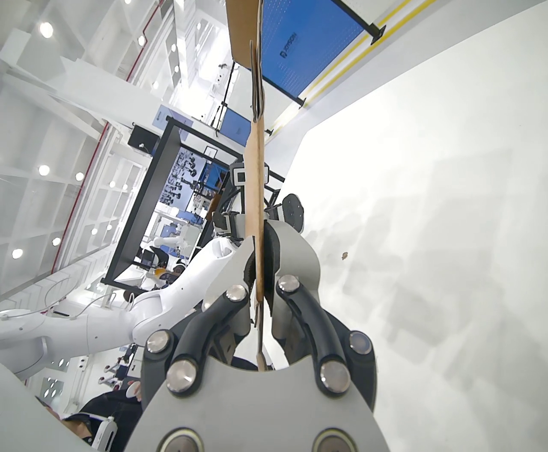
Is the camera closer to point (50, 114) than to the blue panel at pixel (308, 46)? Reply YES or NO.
NO
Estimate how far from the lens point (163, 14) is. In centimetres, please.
402.9 cm
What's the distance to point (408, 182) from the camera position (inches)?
10.8 in
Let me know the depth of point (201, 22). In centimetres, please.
401.9 cm
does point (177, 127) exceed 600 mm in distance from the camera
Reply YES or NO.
YES
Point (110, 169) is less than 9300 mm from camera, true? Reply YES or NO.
YES
